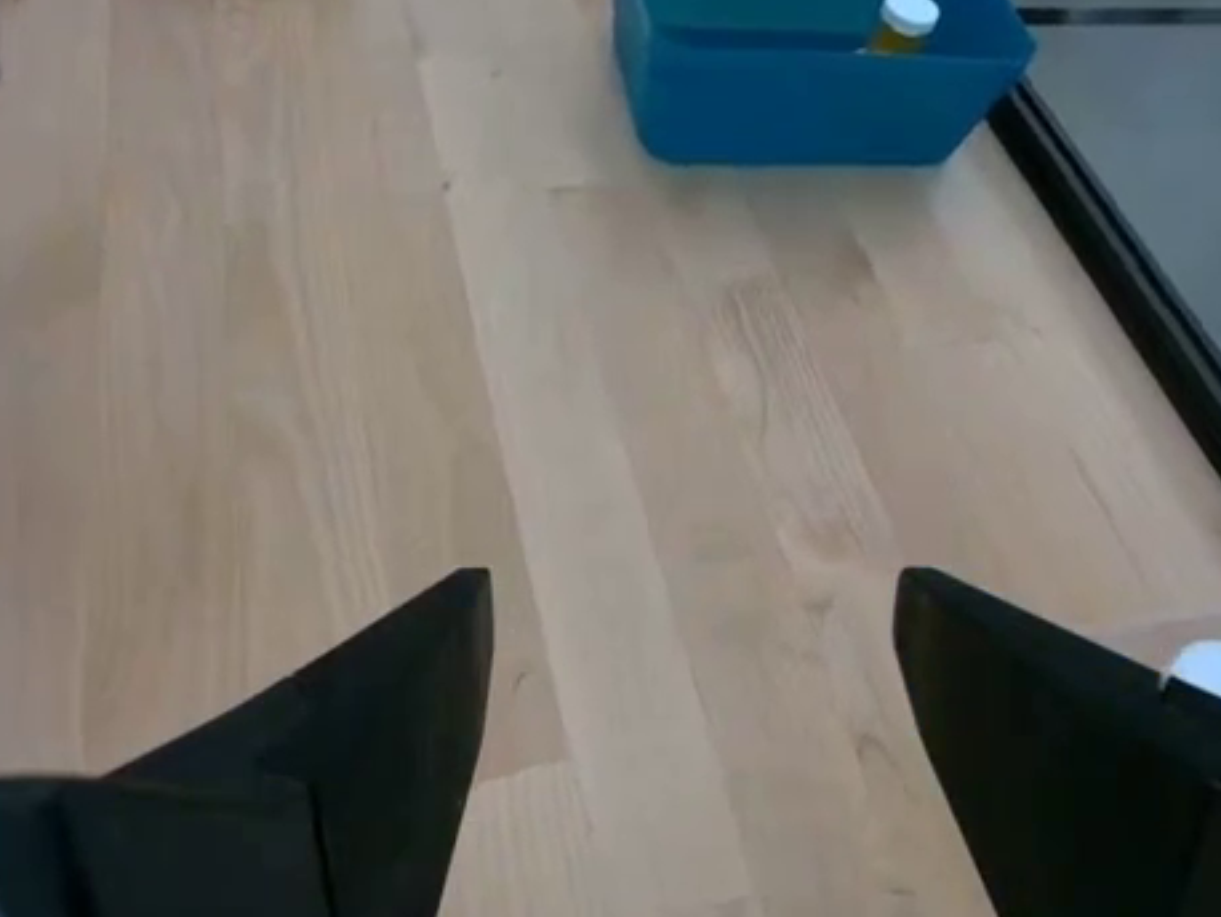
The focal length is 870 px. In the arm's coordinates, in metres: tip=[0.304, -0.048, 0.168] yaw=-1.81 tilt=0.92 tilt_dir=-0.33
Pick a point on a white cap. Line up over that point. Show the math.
White cap: at (910, 11)
Where the gripper would land: (571, 826)
Gap right in the picture: about 0.144 m
Gap up in the picture: about 0.344 m
Picture right, in the arm's axes = (cos(yaw), sin(yaw)) = (cos(-1.81), sin(-1.81)) = (-0.237, -0.972)
Picture up, in the arm's axes = (-sin(yaw), cos(yaw)) = (0.972, -0.237)
Move = gap right * picture right + gap up * picture up = 0.144 * (-0.237, -0.972) + 0.344 * (0.972, -0.237) = (0.300, -0.221) m
New position = tip + move = (0.304, -0.048) + (0.300, -0.221) = (0.604, -0.269) m
Distance to move = sqrt(0.300^2 + (-0.221)^2) = 0.373 m
Lined up to begin with (within 0.02 m)? 0.373 >= 0.02, so no
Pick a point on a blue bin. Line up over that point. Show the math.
Blue bin: at (755, 86)
Where the gripper would land: (571, 826)
Gap right in the picture: about 0.069 m
Gap up in the picture: about 0.293 m
Picture right, in the arm's axes = (cos(yaw), sin(yaw)) = (cos(-1.81), sin(-1.81)) = (-0.237, -0.972)
Picture up, in the arm's axes = (-sin(yaw), cos(yaw)) = (0.972, -0.237)
Move = gap right * picture right + gap up * picture up = 0.069 * (-0.237, -0.972) + 0.293 * (0.972, -0.237) = (0.268, -0.137) m
New position = tip + move = (0.304, -0.048) + (0.268, -0.137) = (0.572, -0.185) m
Distance to move = sqrt(0.268^2 + (-0.137)^2) = 0.301 m
Lined up to begin with (within 0.02 m)? 0.301 >= 0.02, so no
